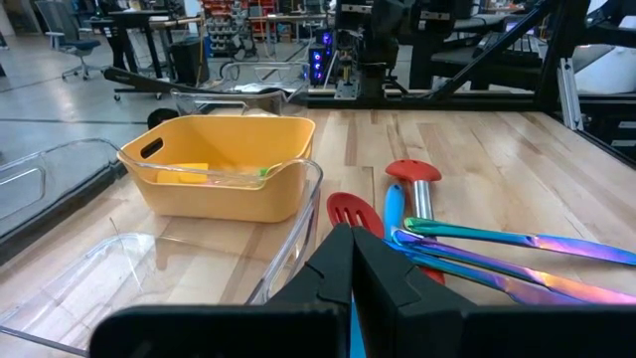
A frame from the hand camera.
> what depth is pixel x=430, y=162 at
I need it in m.
0.480
> Would you say pixel x=442, y=129 or pixel x=66, y=229 is farther from the camera?
pixel x=442, y=129
> What depth does the camera see pixel x=556, y=51 at in m?
0.614
> I'm trying to tell which is farther from the camera, pixel x=383, y=327 or pixel x=502, y=100.
pixel x=502, y=100
> Is pixel x=369, y=174 less than 0.7 m from the camera?
Yes.
> how far pixel x=383, y=327 from pixel x=369, y=174
I need it in m.
0.390
